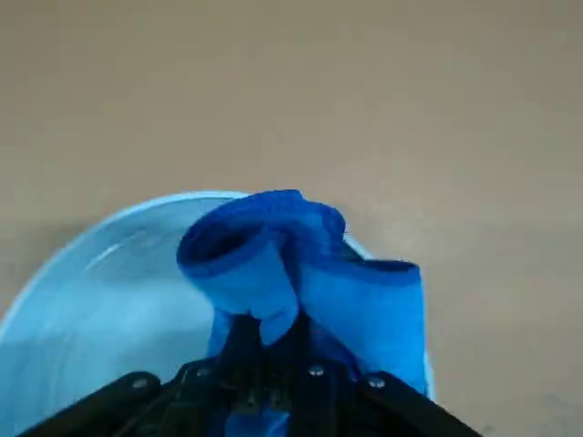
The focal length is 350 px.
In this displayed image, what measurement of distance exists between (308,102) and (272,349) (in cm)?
13.4

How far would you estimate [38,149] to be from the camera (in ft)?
0.607

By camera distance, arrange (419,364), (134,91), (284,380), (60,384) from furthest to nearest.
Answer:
(134,91)
(60,384)
(419,364)
(284,380)

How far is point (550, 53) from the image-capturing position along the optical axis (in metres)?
0.202

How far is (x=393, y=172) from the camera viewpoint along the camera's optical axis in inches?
7.58

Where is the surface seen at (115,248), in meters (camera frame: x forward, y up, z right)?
(0.165, -0.012, -0.085)

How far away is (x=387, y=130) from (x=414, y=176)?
0.029 metres

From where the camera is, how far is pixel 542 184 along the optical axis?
0.642 feet

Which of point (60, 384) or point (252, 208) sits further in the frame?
point (60, 384)

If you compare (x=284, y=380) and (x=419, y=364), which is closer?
(x=284, y=380)

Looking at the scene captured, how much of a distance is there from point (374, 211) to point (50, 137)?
17.8 cm

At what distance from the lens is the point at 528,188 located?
0.195 meters

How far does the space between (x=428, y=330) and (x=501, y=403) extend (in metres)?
0.055

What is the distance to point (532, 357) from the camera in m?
0.188

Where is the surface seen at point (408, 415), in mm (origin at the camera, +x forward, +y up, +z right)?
(82, -46, 27)

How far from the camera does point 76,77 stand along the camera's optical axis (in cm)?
18.9

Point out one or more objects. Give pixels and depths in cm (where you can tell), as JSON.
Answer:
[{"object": "blue cloth", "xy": [304, 265]}, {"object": "plate", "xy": [92, 300], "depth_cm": 17.0}]

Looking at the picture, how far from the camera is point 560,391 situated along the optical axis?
0.615 ft
